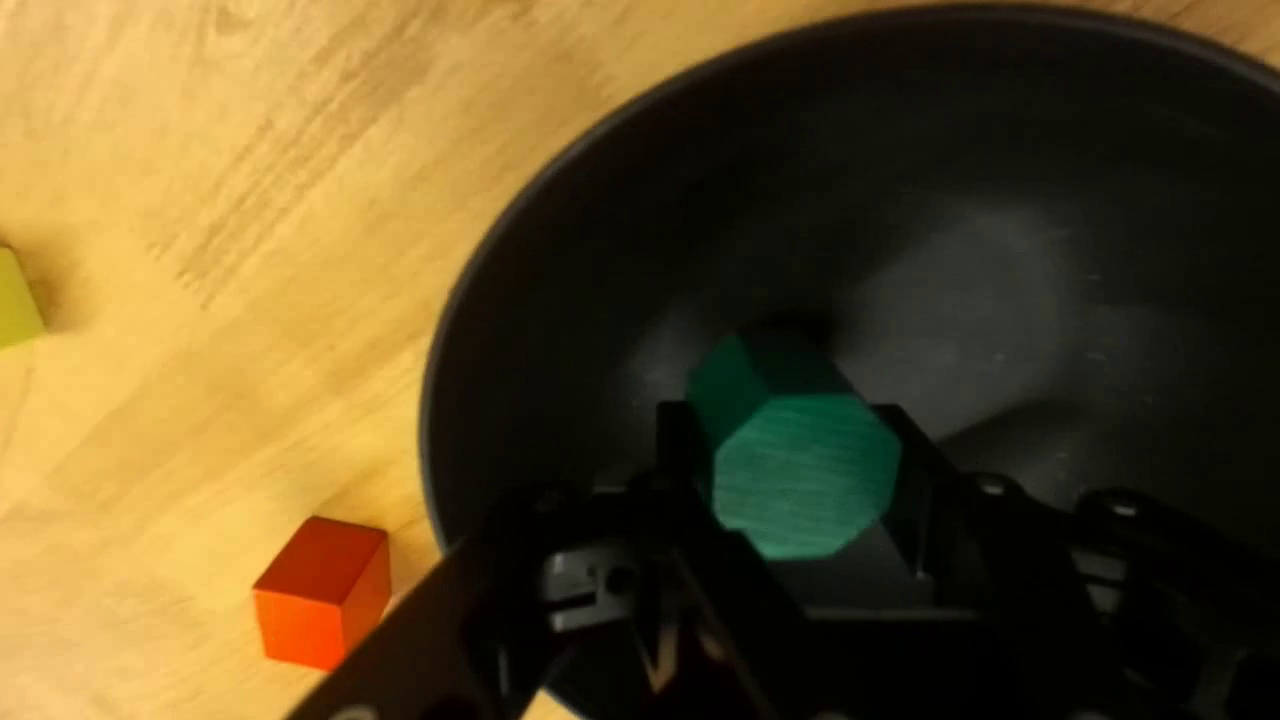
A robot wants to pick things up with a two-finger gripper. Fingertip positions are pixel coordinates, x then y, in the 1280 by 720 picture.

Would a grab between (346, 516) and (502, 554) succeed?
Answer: No

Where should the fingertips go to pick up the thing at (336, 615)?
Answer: [[264, 559], [417, 583]]

